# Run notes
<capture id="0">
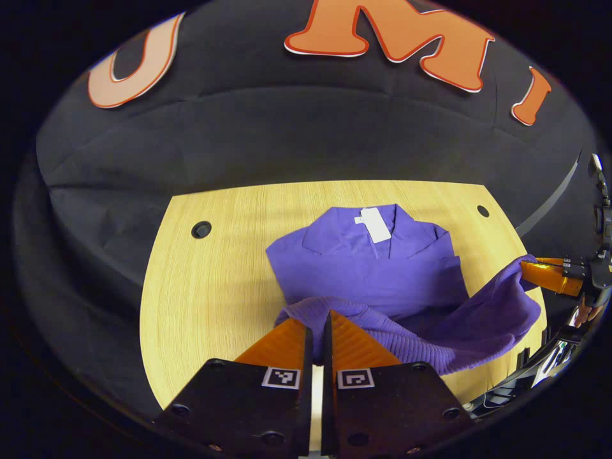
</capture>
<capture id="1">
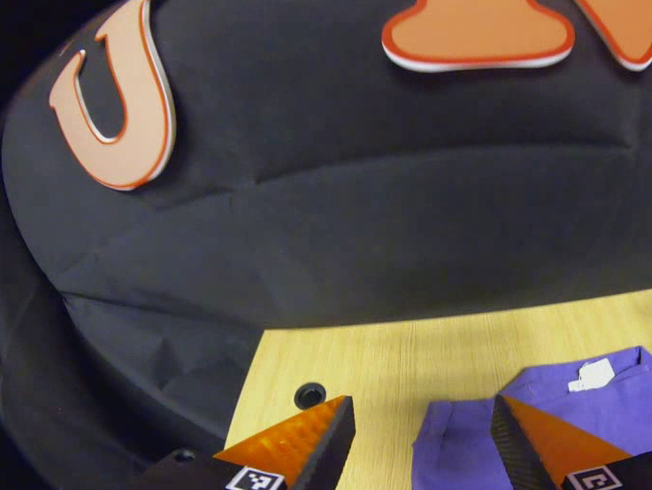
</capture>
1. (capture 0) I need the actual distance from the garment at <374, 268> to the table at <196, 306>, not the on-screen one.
It comes to 0.380 m.
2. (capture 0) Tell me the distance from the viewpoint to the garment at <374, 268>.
The garment at <374, 268> sits about 0.388 m away.
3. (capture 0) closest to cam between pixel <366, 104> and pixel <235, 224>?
That's pixel <366, 104>.
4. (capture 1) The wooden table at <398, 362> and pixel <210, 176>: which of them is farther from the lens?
It's the wooden table at <398, 362>.
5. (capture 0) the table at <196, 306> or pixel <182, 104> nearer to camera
Pixel <182, 104> is in front.
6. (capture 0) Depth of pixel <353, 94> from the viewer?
About 0.264 m.
